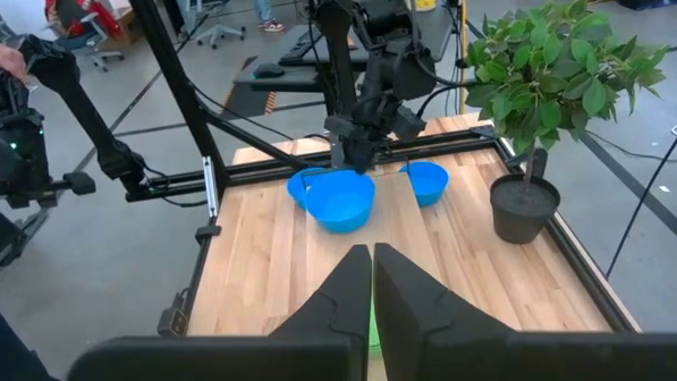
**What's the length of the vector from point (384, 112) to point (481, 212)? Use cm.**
37.2 cm

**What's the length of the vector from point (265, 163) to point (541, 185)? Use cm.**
67.1 cm

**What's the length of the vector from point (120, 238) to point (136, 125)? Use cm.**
141.6 cm

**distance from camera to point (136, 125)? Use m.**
3.177 m

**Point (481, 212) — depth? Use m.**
0.797 m

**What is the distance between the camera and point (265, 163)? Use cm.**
101.9 cm

